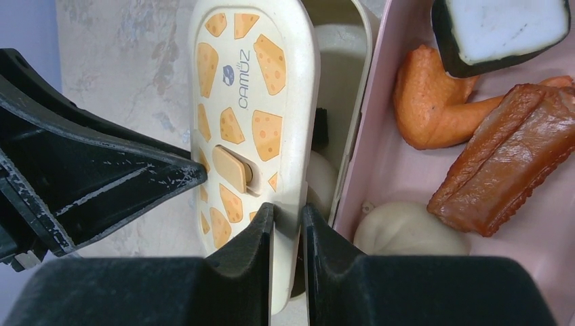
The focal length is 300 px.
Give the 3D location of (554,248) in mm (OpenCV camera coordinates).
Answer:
(117, 37, 131)

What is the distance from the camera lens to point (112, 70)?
0.357m

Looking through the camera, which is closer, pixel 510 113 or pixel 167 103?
pixel 510 113

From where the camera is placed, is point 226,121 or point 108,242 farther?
point 108,242

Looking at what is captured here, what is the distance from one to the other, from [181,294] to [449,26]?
0.131 metres

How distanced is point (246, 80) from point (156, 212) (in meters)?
0.260

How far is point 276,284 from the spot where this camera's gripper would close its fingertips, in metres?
0.035

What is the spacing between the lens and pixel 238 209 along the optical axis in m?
0.162

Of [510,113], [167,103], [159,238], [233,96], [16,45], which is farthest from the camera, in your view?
[16,45]

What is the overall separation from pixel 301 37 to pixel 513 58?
8.3cm

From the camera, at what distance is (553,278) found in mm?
132

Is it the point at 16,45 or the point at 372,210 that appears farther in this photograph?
the point at 16,45

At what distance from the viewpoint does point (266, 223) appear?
11.4 cm

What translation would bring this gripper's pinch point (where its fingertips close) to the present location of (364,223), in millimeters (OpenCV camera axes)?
(39, 3, 5)

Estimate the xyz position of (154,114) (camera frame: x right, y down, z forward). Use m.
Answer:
(-0.149, -0.057, 0.316)

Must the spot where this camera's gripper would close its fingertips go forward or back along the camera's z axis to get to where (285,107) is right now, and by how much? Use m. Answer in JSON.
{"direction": "back", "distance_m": 0.027}

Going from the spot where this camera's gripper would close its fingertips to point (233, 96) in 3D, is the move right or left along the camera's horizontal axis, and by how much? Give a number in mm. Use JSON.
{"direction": "left", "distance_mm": 27}

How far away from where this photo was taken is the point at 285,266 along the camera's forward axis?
0.477 ft

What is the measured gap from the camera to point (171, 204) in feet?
1.041

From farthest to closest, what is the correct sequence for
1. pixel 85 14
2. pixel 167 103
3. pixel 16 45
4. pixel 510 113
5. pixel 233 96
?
pixel 16 45
pixel 85 14
pixel 167 103
pixel 233 96
pixel 510 113

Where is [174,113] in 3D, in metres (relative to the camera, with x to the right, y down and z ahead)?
(-0.119, -0.054, 0.295)

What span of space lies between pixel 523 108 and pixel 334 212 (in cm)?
8.9

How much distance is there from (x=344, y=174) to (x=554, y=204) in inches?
3.70

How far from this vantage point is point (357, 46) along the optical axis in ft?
0.561

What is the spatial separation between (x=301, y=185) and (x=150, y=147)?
0.312 ft

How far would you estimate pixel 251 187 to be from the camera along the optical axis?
0.151 meters

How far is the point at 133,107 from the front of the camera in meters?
0.339
